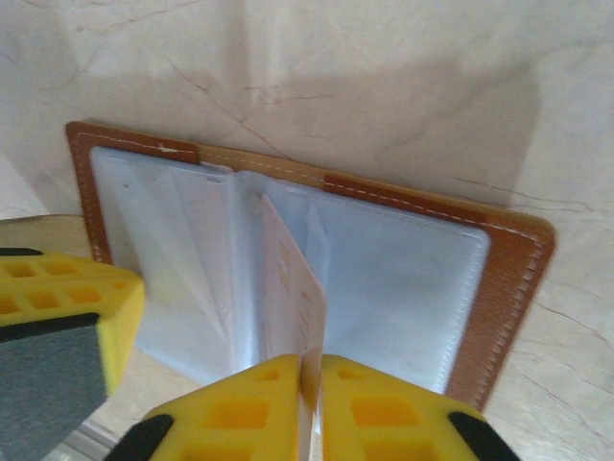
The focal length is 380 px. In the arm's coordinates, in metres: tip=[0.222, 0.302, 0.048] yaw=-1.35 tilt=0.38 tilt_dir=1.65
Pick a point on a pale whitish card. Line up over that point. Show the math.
Pale whitish card: pixel (295, 300)
Going straight down, the gripper lands at: (338, 316)
Offset right in the image ≈ -0.007 m
Offset up in the image ≈ 0.014 m
Image right, in the arm's axes = (cos(yaw), sin(yaw)) = (cos(-1.35), sin(-1.35)) = (0.219, -0.976)
Image up, in the arm's axes = (-sin(yaw), cos(yaw)) = (0.976, 0.219)
Move = offset right * image right + offset up * image up = -0.007 * (0.219, -0.976) + 0.014 * (0.976, 0.219) = (0.012, 0.010) m
New position = tip + move = (0.222, 0.302) + (0.012, 0.010) = (0.234, 0.312) m
Length of the move = sqrt(0.012^2 + 0.010^2) = 0.016 m
Lined up before moving (within 0.02 m)? 0.016 < 0.02, so yes
